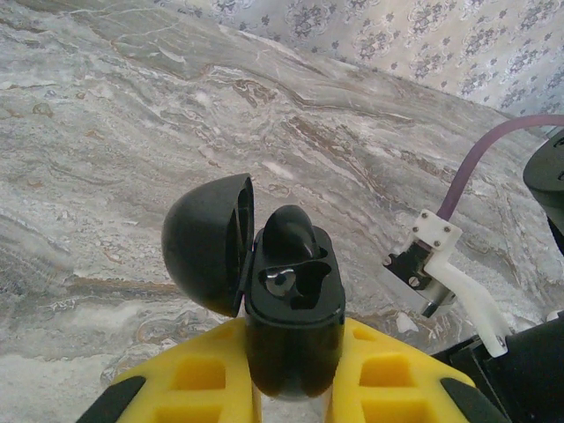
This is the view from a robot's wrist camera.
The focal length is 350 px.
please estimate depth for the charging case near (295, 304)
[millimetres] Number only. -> 68
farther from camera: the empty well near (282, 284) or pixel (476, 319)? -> pixel (476, 319)
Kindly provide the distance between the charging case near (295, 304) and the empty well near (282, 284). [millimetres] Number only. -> 6
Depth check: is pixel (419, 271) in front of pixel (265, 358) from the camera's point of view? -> no
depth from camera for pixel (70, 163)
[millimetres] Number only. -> 251
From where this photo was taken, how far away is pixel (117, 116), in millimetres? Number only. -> 294
